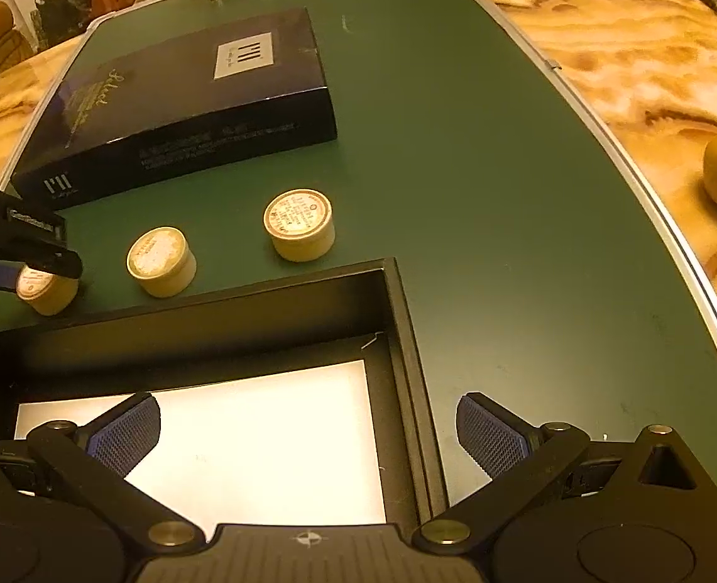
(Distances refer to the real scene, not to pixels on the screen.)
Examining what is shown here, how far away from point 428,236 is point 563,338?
10.6cm

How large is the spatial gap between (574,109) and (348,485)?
0.347 m

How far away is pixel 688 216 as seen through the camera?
0.301 m

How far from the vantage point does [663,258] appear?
0.269 meters

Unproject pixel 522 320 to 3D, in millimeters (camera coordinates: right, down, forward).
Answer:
(94, 17, 258)

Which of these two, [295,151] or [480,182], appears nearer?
[480,182]

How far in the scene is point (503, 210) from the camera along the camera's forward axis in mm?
301

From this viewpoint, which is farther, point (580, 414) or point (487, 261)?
point (487, 261)

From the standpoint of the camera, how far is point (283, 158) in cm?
35.1

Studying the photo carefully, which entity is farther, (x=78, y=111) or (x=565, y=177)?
(x=78, y=111)

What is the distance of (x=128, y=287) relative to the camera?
0.297 meters

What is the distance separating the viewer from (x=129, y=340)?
0.749ft

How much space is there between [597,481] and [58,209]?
0.429 meters

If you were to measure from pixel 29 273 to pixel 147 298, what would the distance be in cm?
8.7

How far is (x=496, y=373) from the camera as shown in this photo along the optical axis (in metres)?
0.242

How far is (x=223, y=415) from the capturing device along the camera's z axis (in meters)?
0.239

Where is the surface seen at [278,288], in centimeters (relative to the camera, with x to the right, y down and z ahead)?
(-3.7, -0.1, 21.2)

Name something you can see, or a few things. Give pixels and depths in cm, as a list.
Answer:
- marble table (658, 60): 43.3 cm
- dark blue box lid (187, 104): 32.5 cm
- open black box (394, 331): 20.2 cm
- others (160, 261): 27.5 cm
